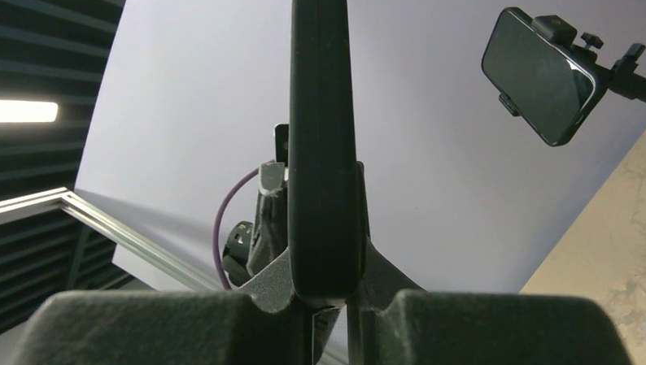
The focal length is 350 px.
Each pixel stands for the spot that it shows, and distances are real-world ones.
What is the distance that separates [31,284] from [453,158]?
3249mm

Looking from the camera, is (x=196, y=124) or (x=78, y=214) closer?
(x=196, y=124)

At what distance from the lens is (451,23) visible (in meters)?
0.54

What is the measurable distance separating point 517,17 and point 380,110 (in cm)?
28.0

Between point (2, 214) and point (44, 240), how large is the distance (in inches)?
91.48

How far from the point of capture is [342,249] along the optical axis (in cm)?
6.4

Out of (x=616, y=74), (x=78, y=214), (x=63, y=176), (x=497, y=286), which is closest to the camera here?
(x=616, y=74)

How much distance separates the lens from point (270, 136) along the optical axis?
0.68 metres

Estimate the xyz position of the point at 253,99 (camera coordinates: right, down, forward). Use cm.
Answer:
(-13.0, -15.5, 67.3)

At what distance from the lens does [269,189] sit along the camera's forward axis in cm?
26.8

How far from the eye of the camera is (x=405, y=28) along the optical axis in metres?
0.56

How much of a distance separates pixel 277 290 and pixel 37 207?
36.77 inches

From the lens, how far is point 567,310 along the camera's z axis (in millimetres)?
33

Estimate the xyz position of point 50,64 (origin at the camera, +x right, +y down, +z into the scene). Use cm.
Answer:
(-152.7, -65.9, 203.2)

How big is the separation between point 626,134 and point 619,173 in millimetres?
68

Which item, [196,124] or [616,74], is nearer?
[616,74]

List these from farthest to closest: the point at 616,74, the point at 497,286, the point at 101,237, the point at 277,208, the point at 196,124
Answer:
the point at 101,237, the point at 196,124, the point at 497,286, the point at 616,74, the point at 277,208

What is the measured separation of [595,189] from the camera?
0.54 meters

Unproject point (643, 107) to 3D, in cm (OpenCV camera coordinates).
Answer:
(46.8, -10.9, 49.6)

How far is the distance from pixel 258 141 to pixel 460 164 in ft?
1.22

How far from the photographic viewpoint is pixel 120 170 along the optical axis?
80.7cm

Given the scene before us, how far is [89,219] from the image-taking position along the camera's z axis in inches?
32.01

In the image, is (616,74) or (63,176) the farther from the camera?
(63,176)
